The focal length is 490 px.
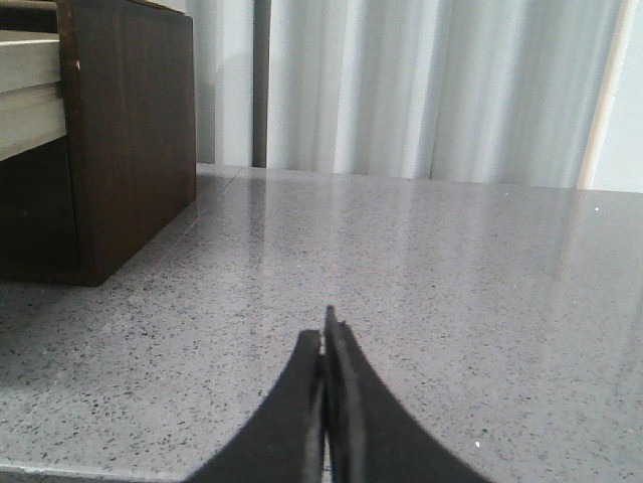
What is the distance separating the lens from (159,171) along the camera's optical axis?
47.8 centimetres

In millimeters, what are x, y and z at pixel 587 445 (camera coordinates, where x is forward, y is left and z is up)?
(255, -137, -110)

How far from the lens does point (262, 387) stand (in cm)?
28.0

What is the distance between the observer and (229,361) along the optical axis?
0.990ft

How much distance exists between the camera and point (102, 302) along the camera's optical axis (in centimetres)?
35.9

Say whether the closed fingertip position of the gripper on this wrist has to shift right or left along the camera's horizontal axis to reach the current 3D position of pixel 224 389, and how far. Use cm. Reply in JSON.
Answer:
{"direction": "left", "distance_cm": 5.5}

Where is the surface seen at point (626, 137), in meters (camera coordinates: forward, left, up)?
(0.762, -0.470, 0.141)

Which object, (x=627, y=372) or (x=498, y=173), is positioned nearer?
(x=627, y=372)

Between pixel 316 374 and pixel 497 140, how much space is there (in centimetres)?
77.4

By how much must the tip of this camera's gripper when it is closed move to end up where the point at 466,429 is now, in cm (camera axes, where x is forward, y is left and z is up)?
(14.3, -7.4, -7.2)

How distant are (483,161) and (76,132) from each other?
63.6 cm

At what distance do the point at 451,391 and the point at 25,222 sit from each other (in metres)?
0.314

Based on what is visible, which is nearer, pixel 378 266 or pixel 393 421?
pixel 393 421

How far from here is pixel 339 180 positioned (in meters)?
0.766

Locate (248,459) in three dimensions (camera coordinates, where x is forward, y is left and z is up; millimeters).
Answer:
(66, 9, -30)

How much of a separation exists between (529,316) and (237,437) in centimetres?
35.8

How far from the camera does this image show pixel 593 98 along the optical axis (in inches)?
29.66

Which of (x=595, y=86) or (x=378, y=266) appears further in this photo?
(x=595, y=86)

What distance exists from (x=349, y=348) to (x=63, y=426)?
20.8 centimetres

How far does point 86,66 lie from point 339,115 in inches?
18.90

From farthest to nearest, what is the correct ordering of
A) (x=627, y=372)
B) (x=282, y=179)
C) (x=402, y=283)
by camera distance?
(x=282, y=179) → (x=402, y=283) → (x=627, y=372)

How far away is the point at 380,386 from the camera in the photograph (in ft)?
0.280

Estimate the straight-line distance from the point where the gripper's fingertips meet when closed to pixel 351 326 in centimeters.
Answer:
23.6

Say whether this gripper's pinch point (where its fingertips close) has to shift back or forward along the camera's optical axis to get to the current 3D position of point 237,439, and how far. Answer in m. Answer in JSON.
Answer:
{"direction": "back", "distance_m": 0.045}

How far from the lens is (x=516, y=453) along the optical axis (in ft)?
0.808

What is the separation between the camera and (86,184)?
1.153 feet

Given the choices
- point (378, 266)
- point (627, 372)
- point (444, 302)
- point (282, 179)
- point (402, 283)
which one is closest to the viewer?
point (627, 372)
